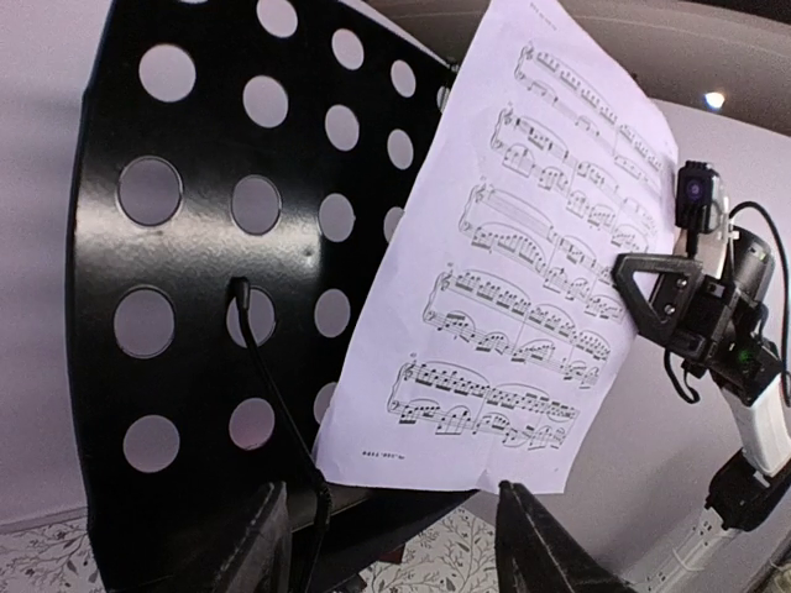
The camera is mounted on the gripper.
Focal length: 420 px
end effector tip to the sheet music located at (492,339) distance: 123 millimetres
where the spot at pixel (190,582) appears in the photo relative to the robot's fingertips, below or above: below
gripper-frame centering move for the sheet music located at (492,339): right by 49 millimetres and down by 21 millimetres
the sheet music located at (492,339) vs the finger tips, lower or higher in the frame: higher
